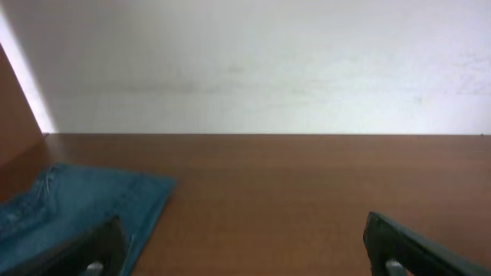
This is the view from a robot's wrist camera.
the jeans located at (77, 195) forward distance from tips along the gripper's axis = 0.240 m
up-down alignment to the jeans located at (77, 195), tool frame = 0.182 m down
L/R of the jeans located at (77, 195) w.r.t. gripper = left
